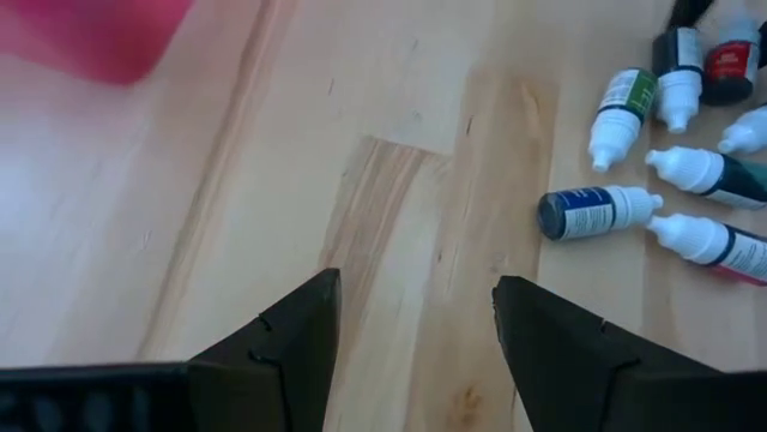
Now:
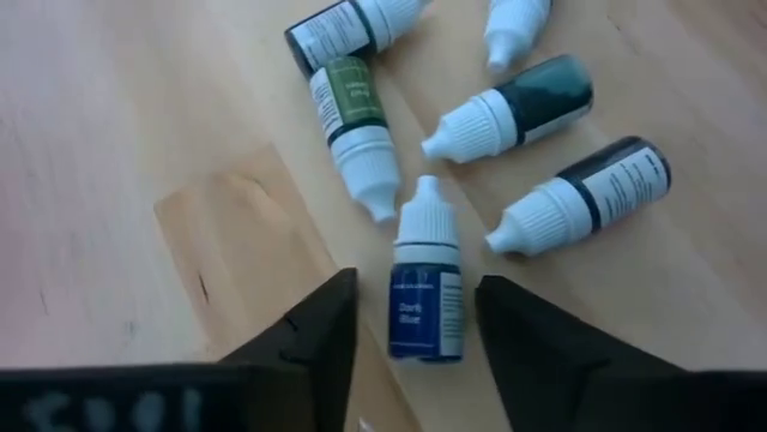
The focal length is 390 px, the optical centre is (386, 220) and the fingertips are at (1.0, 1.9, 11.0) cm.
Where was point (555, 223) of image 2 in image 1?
[694, 243]
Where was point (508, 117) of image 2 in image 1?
[716, 175]
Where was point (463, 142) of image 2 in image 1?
[675, 167]
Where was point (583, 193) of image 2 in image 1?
[729, 240]
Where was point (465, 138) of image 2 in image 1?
[678, 167]
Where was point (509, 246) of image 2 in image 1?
[658, 230]
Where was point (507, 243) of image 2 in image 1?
[660, 228]
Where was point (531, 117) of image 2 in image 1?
[728, 185]
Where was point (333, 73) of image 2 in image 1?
[641, 77]
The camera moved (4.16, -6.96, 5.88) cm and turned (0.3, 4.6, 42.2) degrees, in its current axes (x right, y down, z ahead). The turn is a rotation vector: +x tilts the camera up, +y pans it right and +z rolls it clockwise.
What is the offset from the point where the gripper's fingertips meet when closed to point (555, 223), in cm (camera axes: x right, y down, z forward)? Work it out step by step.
Same point in image 1: (694, 243)
Lens distortion: small
Without the rotation = (694, 243) rotated by (-0.3, -4.6, -42.2) degrees = (589, 53)
Disparity in y = 53 - 223 = -170 px
Pixels from centre = 53 - 220 = -167 px
Depth = (focal length * move down - pixels from centre * move ahead) / disparity = (390 * (-6.96) - (-167) * 5.88) / (-170) = (-2714.4 - (-981.96)) / (-170) = -1732.44 / (-170) = 10.2 cm
Right of the camera = (x - centre x) * depth / focal length = (555 - 386) * 10.2 / 390 = 4.4 cm
Down from the camera = (y - centre y) * depth / focal length = (223 - 220) * 10.2 / 390 = 0.1 cm
From the fingertips = (right, down, depth) - fingertips = (4.4, 0.1, 10.2) - (1.0, 1.9, 11.0) = (3.4, -1.8, -0.8) cm
Would the fingertips close on that exact spot? no
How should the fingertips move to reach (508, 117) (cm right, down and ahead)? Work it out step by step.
Same point in image 1: (716, 175)
Lens distortion: small
Without the rotation = (716, 175) rotated by (-0.3, -4.6, -42.2) degrees = (561, -9)
Disparity in y = -9 - 117 = -126 px
Pixels from centre = -9 - 220 = -229 px
Depth = (focal length * move down - pixels from centre * move ahead) / disparity = (390 * (-6.96) - (-229) * 5.88) / (-126) = (-2714.4 - (-1346.52)) / (-126) = -1367.88 / (-126) = 10.9 cm
Right of the camera = (x - centre x) * depth / focal length = (508 - 386) * 10.9 / 390 = 3.4 cm
Down from the camera = (y - centre y) * depth / focal length = (117 - 220) * 10.9 / 390 = -2.9 cm
From the fingertips = (right, down, depth) - fingertips = (3.4, -2.9, 10.9) - (1.0, 1.9, 11.0) = (2.4, -4.8, -0.1) cm
Would the fingertips close on that exact spot? no
